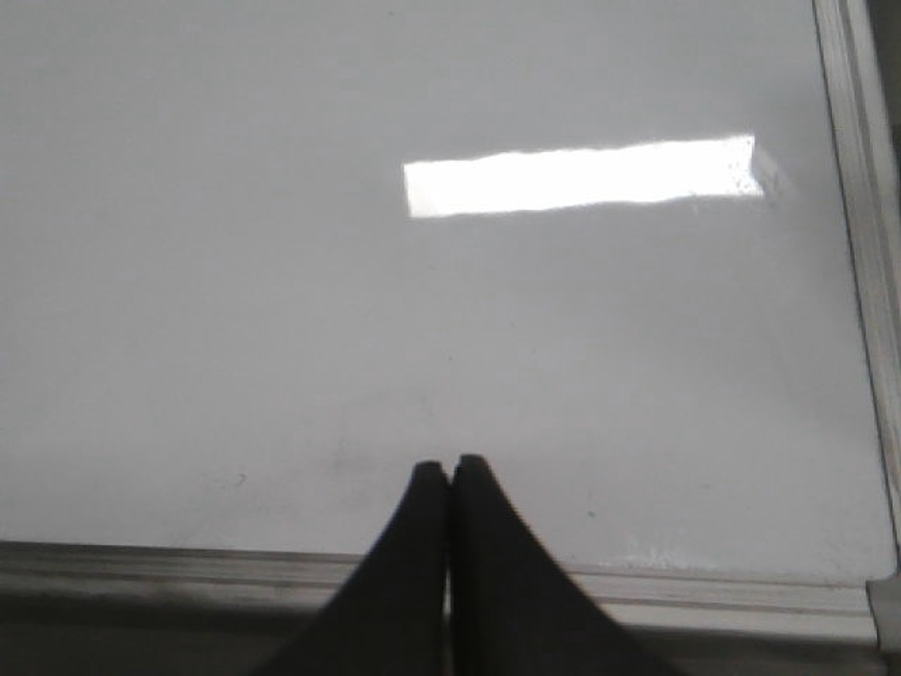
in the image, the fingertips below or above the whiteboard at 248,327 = below
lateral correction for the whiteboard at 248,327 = left
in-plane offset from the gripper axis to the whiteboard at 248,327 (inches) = left 3.2, down 1.1
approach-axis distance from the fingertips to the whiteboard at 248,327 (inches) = 6.3
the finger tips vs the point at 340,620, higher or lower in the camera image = higher
